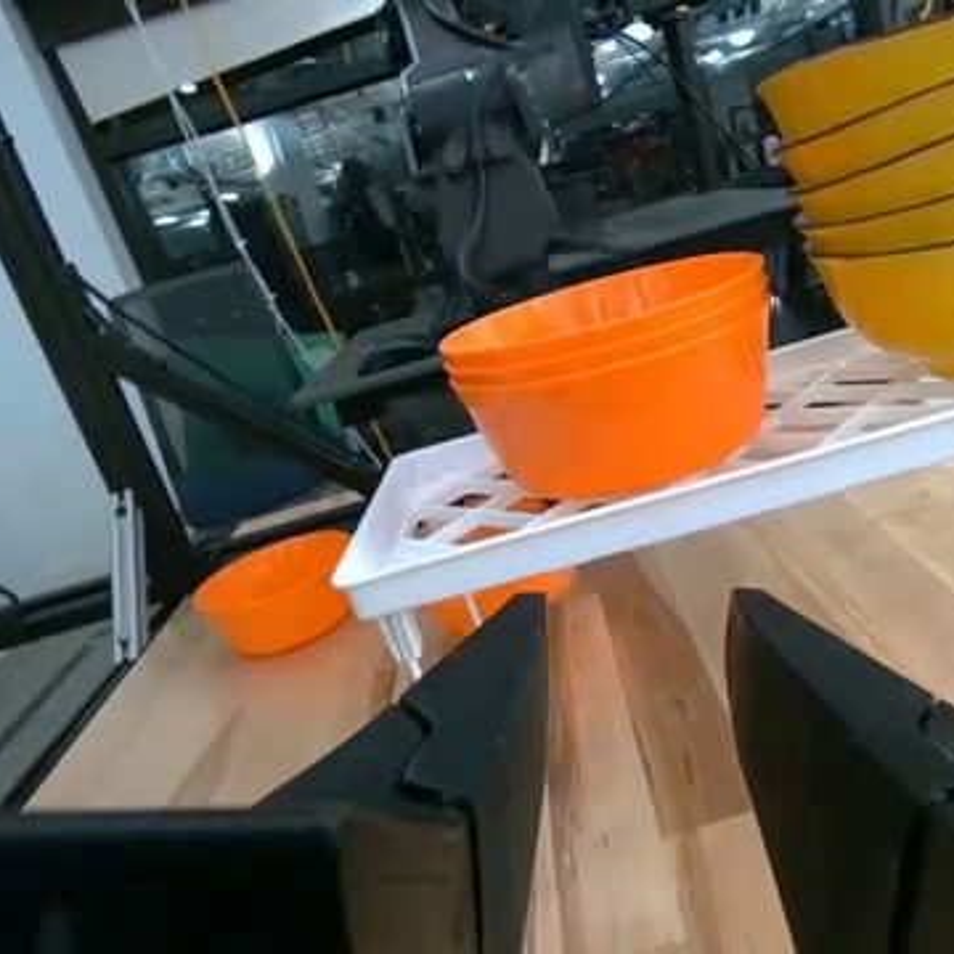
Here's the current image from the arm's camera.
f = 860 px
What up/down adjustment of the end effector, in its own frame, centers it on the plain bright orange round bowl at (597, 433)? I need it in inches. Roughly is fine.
down by 1 inch
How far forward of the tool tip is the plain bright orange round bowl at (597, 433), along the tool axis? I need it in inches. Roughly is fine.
6 inches
